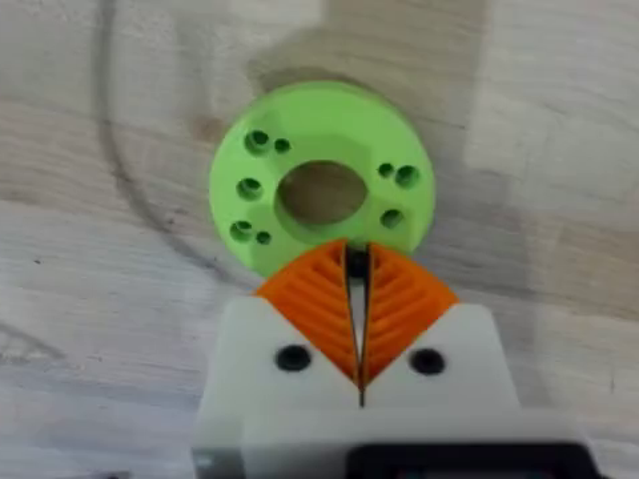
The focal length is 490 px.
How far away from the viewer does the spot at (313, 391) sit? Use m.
Estimated at 0.130 m.
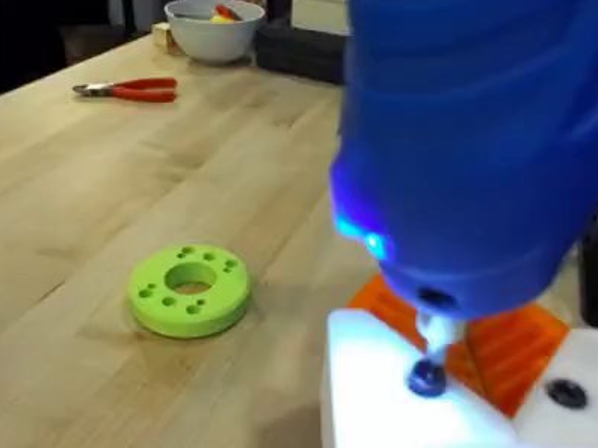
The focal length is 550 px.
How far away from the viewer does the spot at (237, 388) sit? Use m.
Estimated at 0.347 m.
